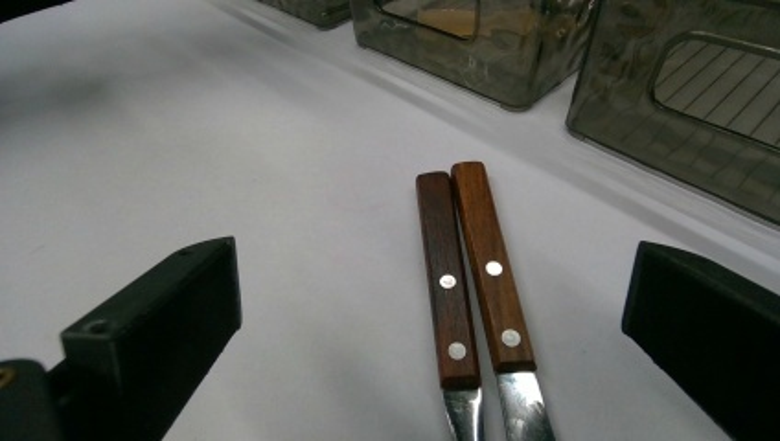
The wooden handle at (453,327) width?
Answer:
About 1.3 centimeters.
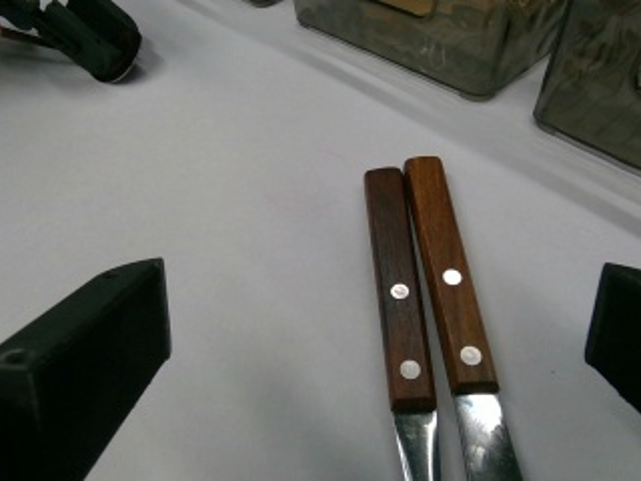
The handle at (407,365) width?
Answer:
About 1.3 centimeters.
